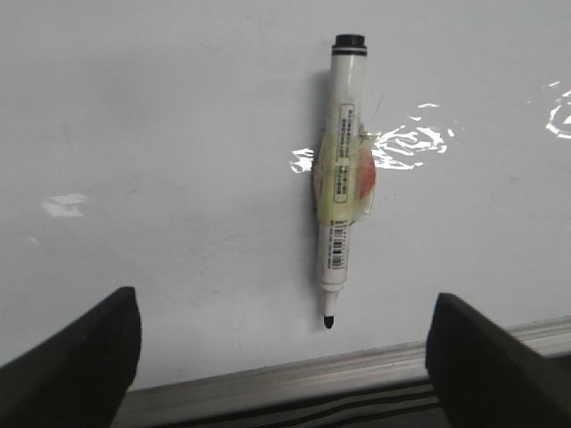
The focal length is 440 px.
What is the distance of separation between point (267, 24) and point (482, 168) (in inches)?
5.00

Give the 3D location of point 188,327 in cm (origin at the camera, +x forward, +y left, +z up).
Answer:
(22.7, 5.0, -6.8)

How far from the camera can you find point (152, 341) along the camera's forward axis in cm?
22.8

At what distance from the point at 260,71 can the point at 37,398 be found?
16.9 centimetres

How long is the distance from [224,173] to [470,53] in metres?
0.132

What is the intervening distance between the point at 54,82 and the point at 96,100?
20mm

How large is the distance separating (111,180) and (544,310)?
0.234 m

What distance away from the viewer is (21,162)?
211mm

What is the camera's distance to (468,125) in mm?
218

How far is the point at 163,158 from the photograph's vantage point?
213 mm

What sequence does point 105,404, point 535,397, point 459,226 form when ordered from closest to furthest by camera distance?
point 535,397 < point 105,404 < point 459,226

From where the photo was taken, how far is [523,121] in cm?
22.0

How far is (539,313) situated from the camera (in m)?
0.237

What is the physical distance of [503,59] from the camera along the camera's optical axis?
0.214 meters

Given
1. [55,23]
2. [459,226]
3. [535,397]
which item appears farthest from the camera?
[459,226]

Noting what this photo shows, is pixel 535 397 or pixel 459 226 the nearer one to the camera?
pixel 535 397

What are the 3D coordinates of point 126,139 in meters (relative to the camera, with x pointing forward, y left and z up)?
(0.211, 0.076, 0.027)

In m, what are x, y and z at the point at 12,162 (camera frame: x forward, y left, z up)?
(0.210, 0.130, 0.016)

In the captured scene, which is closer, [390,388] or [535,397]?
[535,397]

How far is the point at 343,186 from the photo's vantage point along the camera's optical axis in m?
0.196

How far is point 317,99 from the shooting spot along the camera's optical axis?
8.38 inches

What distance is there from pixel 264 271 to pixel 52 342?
0.145 metres

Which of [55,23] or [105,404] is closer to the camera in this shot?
[105,404]
